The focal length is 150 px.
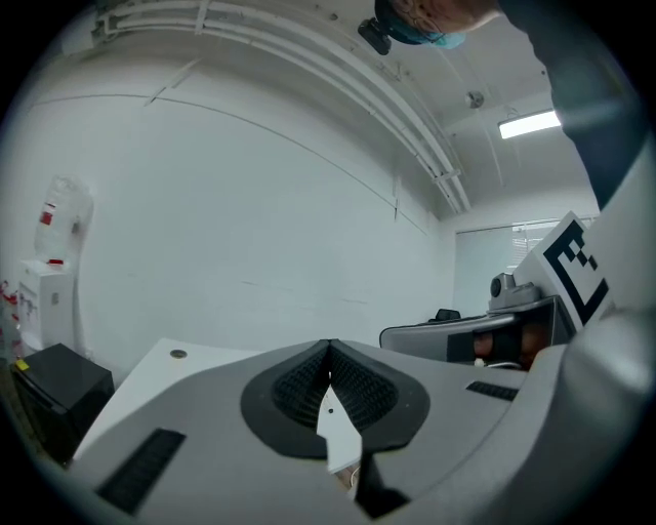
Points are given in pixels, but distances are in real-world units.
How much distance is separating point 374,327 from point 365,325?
13.2 cm

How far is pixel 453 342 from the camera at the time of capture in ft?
0.250

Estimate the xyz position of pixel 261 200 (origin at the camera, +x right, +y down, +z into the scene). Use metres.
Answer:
(-0.412, -0.393, 0.894)

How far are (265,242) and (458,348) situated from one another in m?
0.966

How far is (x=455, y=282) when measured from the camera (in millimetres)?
1943

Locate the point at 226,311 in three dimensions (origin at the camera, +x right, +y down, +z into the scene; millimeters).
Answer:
(-572, 274, 763)

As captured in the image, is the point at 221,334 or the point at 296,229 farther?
the point at 296,229

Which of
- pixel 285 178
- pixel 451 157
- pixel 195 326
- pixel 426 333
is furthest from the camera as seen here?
pixel 451 157

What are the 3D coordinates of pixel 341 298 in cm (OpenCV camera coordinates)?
(11.3, 28.2, 118.2)

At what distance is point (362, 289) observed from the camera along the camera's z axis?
1299 millimetres

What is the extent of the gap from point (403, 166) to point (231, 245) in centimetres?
230.5

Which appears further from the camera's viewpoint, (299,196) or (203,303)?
(299,196)

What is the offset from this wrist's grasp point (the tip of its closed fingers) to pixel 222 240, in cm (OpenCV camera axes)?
(-59.8, -18.0, 66.5)

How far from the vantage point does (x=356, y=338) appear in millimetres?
1243

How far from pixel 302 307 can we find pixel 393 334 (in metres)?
0.954

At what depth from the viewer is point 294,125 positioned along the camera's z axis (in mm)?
1014

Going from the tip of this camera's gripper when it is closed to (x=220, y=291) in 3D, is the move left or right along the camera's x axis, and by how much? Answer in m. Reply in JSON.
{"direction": "left", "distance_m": 0.602}

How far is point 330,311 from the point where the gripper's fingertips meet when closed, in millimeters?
1061

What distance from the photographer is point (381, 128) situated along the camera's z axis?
167.7 centimetres

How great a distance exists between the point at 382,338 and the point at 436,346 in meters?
0.044

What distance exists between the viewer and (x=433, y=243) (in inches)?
84.56

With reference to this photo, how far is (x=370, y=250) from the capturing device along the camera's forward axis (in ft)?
4.505

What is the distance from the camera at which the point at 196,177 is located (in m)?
0.680

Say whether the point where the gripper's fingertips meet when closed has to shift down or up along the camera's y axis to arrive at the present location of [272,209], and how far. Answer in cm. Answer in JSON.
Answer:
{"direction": "up", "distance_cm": 39.3}

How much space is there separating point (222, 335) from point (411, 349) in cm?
98.5

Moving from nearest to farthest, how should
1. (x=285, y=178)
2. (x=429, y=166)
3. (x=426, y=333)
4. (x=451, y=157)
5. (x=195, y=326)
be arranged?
(x=426, y=333), (x=195, y=326), (x=285, y=178), (x=429, y=166), (x=451, y=157)
